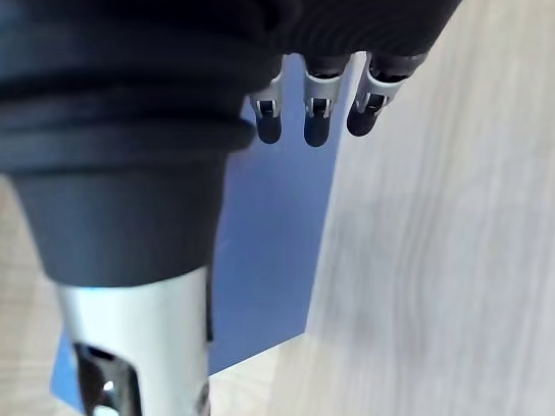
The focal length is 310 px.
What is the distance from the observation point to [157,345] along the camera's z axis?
62mm

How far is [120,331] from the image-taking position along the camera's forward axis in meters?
0.059

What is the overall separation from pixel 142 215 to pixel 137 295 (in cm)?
1.7

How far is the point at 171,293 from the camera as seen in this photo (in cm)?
6.2

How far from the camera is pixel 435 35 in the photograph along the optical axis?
75 millimetres

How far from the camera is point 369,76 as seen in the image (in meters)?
0.117

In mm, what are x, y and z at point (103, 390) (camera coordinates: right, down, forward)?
(-37, 39, 63)

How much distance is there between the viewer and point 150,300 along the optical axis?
0.060m

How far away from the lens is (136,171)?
0.169ft

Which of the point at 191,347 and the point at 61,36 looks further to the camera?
the point at 191,347

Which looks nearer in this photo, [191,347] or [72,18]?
[72,18]

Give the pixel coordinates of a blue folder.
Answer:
[268,253]

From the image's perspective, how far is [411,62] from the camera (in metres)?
0.091

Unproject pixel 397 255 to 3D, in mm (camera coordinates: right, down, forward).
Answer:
(90, 36, 235)

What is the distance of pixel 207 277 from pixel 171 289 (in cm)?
1.0

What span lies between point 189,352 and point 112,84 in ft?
0.180
